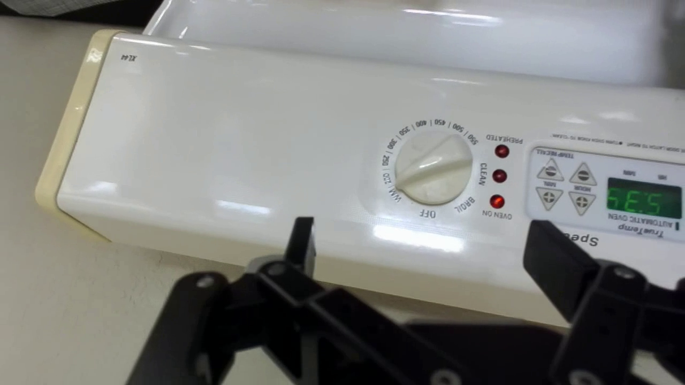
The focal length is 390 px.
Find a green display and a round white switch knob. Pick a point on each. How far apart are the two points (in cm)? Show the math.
Green display: pixel (645, 198), depth ≈ 25.3 cm
Round white switch knob: pixel (434, 168), depth ≈ 25.5 cm
Gap across the image ≈ 13.6 cm
Depth gap = 25.5 − 25.3 = 0.2 cm
Distance = √(gap across the image² + depth gap²) = √(13.6² + 0.2²) = 13.6 cm
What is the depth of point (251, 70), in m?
0.30
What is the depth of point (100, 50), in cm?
32.3
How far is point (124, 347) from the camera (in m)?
0.46
